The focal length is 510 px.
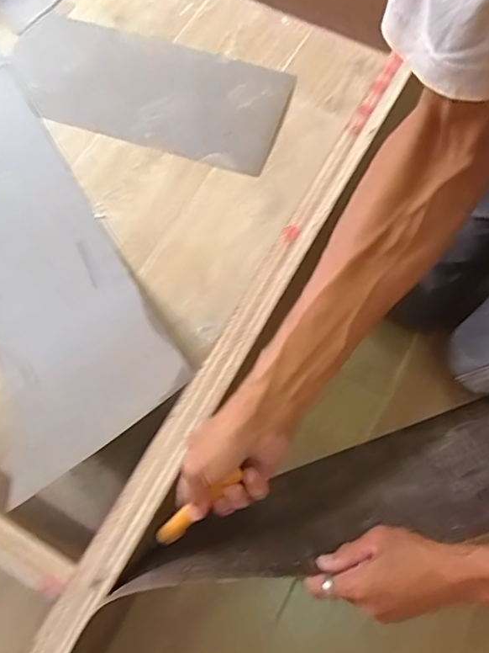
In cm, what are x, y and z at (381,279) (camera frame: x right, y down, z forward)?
(10.2, -3.5, 38.4)

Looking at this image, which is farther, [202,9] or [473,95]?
[202,9]

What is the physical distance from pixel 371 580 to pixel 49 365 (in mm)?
495

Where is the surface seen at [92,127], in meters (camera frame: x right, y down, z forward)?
(-0.265, -0.347, 0.897)

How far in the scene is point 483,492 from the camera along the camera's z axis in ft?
1.84

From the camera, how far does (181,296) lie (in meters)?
0.79

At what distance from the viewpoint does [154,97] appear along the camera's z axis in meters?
0.92

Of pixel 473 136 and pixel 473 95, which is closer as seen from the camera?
pixel 473 95

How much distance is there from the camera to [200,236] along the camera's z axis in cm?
83.1

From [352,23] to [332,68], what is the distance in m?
0.10

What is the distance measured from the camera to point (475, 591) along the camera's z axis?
0.42m

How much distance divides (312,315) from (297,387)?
0.06 metres

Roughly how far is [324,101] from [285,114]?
7.7 centimetres

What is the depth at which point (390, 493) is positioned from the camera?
59.5cm

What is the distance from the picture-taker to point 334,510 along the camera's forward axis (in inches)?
23.18

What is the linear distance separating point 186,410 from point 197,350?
25.1 centimetres

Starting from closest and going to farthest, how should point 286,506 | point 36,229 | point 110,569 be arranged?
1. point 110,569
2. point 286,506
3. point 36,229

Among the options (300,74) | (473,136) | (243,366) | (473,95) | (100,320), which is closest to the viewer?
(473,95)

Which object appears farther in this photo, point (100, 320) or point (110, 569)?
point (100, 320)

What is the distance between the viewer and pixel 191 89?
923 millimetres

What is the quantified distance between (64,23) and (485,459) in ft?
3.46

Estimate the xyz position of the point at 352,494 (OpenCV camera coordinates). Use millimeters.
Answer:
(130, 203, 611)

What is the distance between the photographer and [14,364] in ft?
2.34
